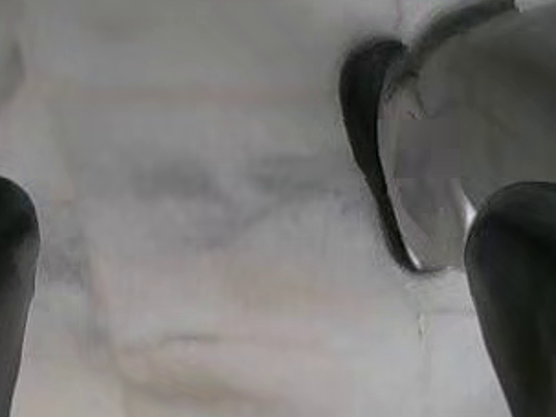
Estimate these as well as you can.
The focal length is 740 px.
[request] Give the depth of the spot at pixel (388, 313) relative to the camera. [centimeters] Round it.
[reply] Roughly 58 cm
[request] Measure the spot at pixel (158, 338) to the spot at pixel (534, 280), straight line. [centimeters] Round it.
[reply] Roughly 52 cm
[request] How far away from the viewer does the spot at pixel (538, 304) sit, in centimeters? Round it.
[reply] Roughly 9 cm
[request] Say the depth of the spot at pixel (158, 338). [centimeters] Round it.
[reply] Roughly 59 cm
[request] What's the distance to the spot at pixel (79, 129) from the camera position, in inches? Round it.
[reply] Roughly 21 in
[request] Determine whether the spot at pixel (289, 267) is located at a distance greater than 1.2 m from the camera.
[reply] No
